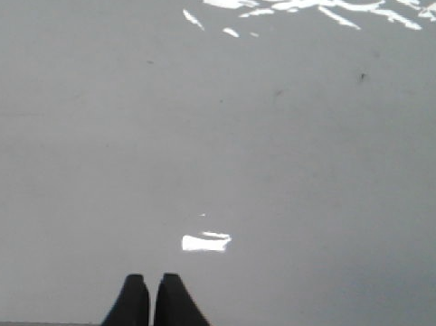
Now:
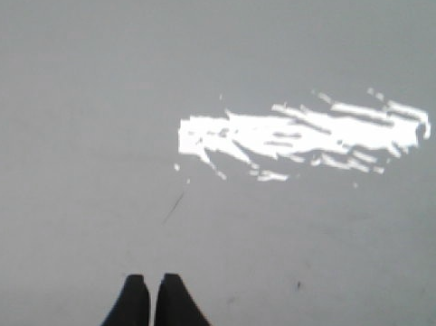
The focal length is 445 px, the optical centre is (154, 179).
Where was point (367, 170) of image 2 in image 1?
out of view
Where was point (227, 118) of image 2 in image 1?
out of view
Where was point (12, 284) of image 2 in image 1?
[18, 75]
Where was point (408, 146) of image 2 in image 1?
out of view
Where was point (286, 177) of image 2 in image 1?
out of view
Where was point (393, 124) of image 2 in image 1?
out of view
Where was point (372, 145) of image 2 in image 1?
out of view
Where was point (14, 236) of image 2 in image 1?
[17, 17]
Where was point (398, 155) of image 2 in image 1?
out of view
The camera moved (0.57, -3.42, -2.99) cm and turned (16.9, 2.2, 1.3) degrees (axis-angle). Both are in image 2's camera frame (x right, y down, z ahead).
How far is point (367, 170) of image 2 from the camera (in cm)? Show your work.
In image 1: out of view, so can't triangulate
Estimated depth ≈ 22.3 cm
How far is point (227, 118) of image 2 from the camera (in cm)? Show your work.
In image 1: out of view, so can't triangulate
Estimated depth ≈ 23.1 cm
